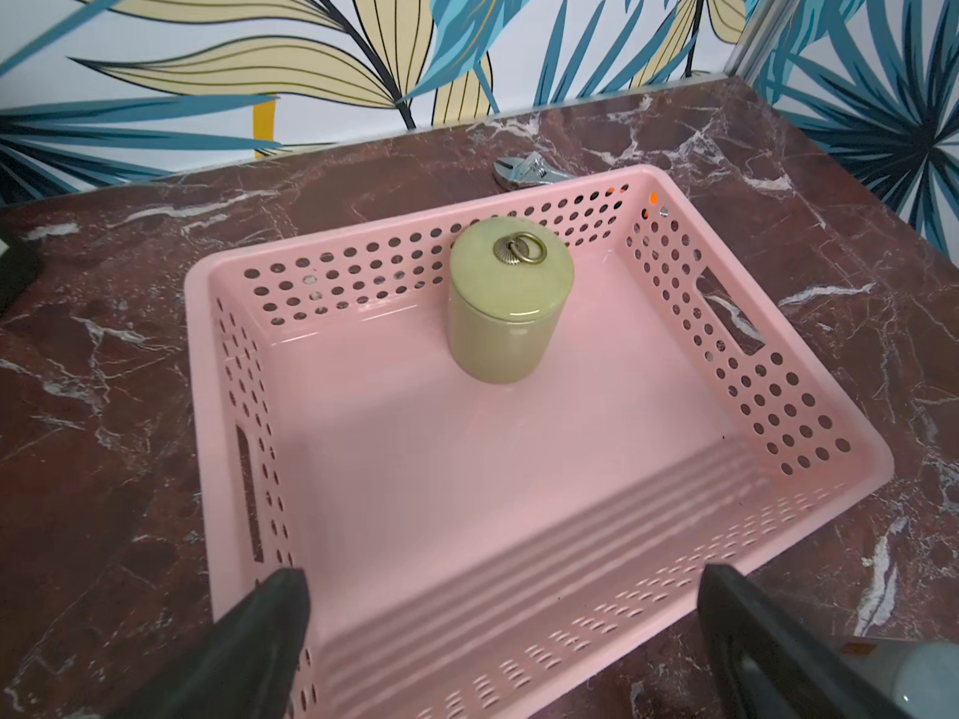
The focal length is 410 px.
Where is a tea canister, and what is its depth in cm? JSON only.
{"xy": [509, 257], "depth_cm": 24.8}
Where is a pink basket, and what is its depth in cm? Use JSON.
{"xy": [500, 528], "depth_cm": 26.6}
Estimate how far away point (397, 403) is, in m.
0.30
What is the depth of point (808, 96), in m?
0.59
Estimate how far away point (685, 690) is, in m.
0.24
